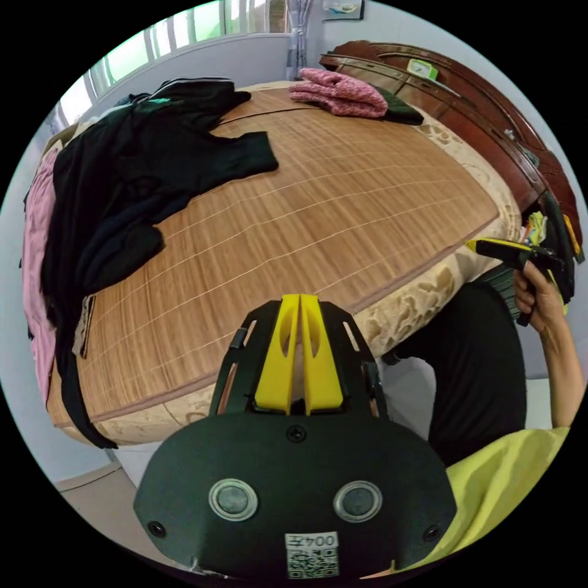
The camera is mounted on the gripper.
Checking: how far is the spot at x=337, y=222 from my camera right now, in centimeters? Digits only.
28

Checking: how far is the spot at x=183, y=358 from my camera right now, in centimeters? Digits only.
22

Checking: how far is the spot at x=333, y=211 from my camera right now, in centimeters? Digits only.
29

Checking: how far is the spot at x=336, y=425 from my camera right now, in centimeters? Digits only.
5

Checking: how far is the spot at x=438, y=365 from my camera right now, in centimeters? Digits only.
31

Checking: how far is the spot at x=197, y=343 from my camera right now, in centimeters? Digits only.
22

